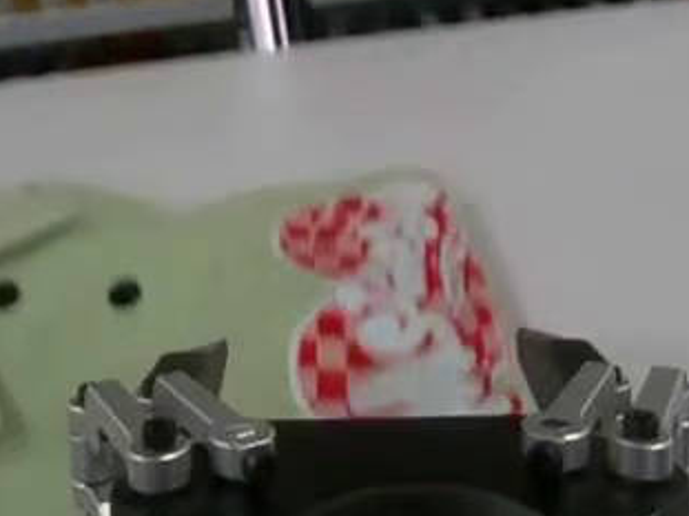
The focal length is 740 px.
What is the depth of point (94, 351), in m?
0.32
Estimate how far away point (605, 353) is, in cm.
28.5
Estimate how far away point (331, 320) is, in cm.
31.4
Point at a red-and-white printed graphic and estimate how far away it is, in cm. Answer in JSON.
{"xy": [397, 348], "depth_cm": 29.5}
